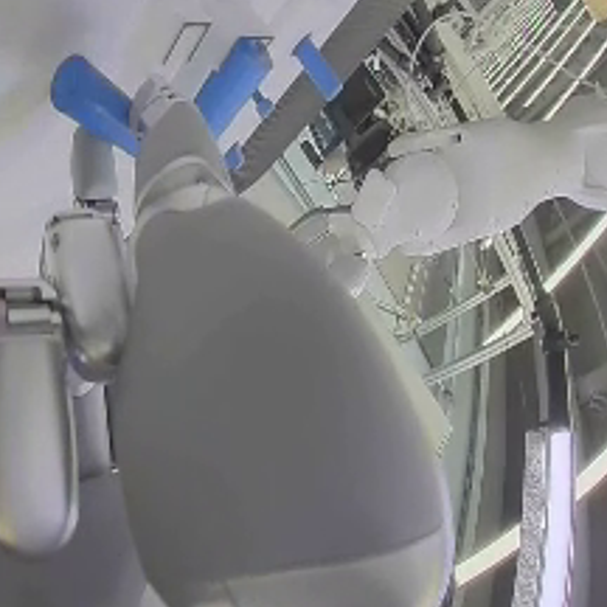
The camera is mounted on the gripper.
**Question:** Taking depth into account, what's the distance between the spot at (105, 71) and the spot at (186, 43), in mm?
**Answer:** Just about 34mm.

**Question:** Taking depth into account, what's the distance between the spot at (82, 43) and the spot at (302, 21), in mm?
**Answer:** Just about 182mm.

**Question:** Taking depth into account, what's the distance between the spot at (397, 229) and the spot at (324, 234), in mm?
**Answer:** Just about 82mm.

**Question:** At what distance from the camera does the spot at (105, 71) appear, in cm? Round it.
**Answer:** It's roughly 12cm from the lens.

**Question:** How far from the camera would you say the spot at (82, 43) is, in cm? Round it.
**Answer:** 10cm.

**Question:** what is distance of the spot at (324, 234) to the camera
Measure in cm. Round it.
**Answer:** 44cm.

